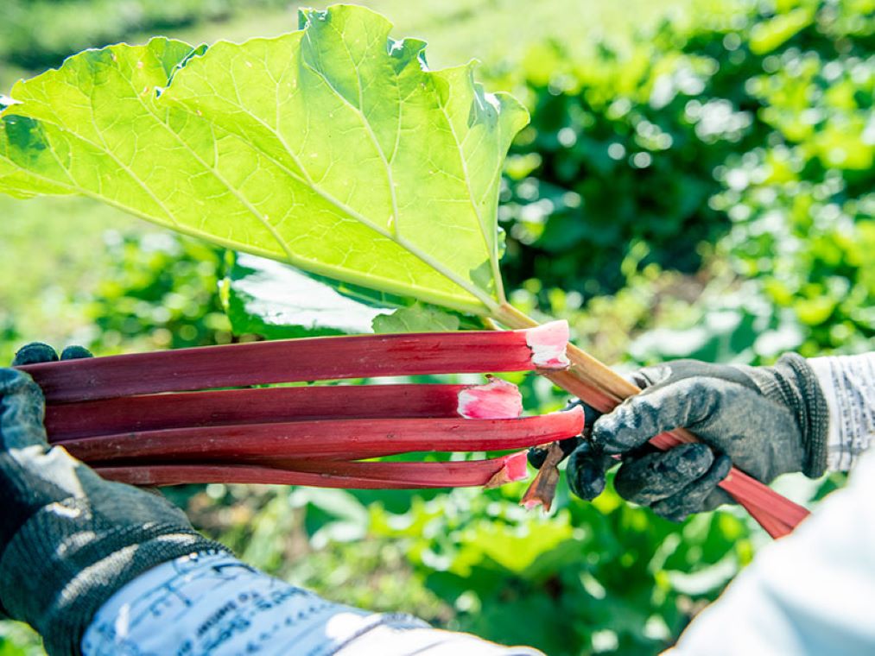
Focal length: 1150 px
Prompt: Find the true width of the black work glove seen at (724,427).
Response: 9.1 centimeters.

Prompt: How long do you think the glove cuff seen at (803,406) is?
Response: 8.1 centimeters.

Prompt: To grasp the red rhubarb stalk seen at (301,362), what opening width is needed?
Response: 2.3 centimeters.

Prompt: Not the pixel distance, the real one: how far is the glove cuff seen at (803,406) from the leaf stem seen at (329,439)?
Response: 30.9 centimeters.

Prompt: How much distance lies between the black work glove seen at (724,427) and the red rhubarb stalk seen at (301,362), point to point?
Response: 26.5 centimeters.

Prompt: What's the distance to the red rhubarb stalk seen at (301,362) from the camera position?
Response: 66.3 centimeters.

